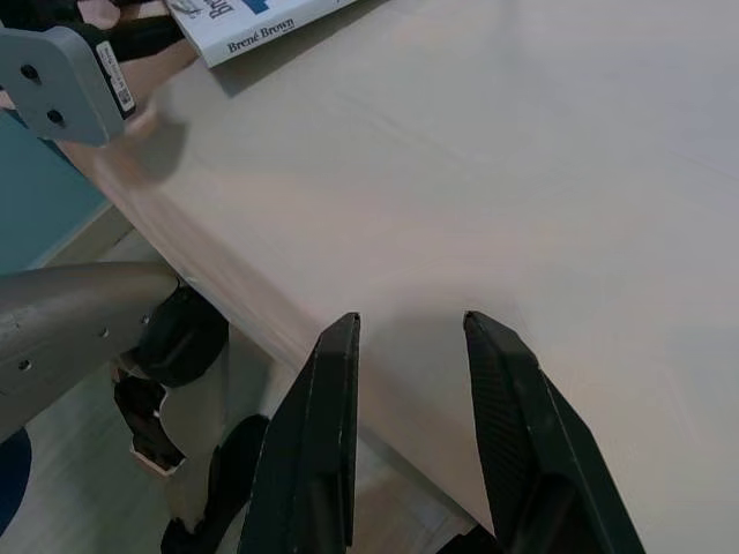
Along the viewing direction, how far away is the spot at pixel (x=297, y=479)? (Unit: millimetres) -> 65 mm
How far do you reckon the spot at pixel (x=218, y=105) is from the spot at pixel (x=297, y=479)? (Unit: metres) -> 0.253 m
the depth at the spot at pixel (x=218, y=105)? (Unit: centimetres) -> 27.0 cm
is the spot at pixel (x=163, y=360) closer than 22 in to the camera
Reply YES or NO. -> YES
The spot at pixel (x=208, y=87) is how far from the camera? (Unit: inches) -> 11.1 in
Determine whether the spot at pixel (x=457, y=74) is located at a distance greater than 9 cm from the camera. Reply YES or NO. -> YES
